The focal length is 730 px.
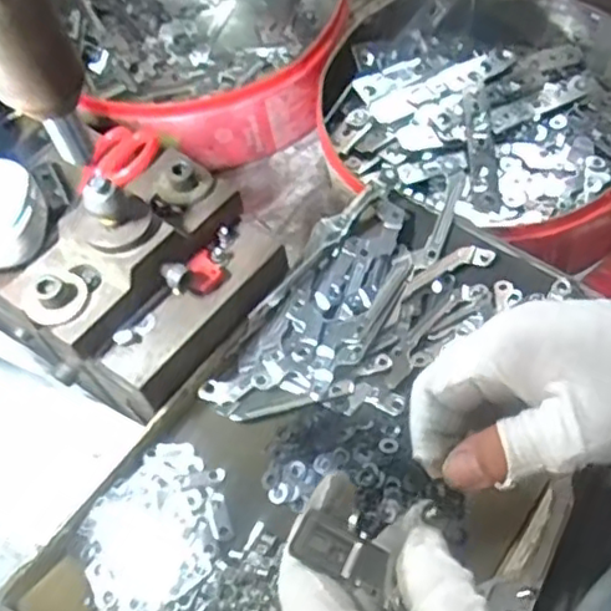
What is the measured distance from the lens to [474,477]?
26.6cm

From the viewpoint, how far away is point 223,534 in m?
0.356

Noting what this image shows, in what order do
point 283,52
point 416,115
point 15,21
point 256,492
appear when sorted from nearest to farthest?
point 15,21 < point 256,492 < point 416,115 < point 283,52

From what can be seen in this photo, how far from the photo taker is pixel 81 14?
25.95 inches

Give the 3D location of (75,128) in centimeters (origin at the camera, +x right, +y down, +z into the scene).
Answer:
(-9.2, -7.1, 33.7)

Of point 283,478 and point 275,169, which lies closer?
point 283,478

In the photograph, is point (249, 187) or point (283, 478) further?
point (249, 187)

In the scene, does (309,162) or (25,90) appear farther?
(309,162)

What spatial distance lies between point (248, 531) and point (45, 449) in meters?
0.183

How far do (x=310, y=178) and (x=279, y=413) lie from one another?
0.799ft

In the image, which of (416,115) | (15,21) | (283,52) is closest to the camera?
(15,21)

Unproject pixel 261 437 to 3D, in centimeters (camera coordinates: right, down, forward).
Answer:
(-2.2, 6.9, 38.1)

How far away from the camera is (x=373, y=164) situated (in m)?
0.540

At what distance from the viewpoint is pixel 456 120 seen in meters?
0.550

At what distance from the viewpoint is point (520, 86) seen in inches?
22.93

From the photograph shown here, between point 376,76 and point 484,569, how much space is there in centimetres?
37.8

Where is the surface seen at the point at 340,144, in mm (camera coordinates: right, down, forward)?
(28, -112, 548)

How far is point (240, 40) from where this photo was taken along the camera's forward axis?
2.176ft

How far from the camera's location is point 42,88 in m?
0.308

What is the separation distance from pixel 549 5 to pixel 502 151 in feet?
0.447

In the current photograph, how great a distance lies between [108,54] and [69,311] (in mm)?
340

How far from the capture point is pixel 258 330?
0.417 meters

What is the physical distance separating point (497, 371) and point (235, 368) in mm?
178
